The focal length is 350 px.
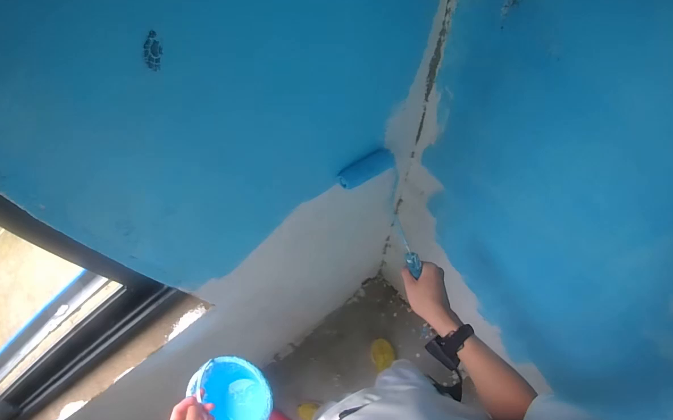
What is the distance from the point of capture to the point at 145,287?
0.571 metres

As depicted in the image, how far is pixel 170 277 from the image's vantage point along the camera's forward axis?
0.421m

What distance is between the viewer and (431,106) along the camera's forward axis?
55.6 cm

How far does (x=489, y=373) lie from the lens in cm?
47.0

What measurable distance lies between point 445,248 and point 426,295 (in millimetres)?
326

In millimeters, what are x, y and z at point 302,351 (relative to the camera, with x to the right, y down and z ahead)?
(-168, 730, 1689)

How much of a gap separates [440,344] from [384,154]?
0.341 metres

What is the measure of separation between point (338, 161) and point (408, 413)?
371 millimetres

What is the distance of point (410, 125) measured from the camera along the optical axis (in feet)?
2.080

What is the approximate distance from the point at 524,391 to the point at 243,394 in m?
0.596

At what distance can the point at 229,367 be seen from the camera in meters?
0.667

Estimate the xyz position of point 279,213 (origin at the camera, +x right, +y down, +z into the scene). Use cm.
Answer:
(-8.3, 0.5, 49.9)

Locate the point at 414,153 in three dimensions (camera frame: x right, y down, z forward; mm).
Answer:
(161, -116, 700)

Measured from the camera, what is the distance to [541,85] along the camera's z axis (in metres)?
0.330

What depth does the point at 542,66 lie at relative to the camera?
1.032 ft

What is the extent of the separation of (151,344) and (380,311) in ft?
4.390

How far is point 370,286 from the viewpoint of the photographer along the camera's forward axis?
6.087ft
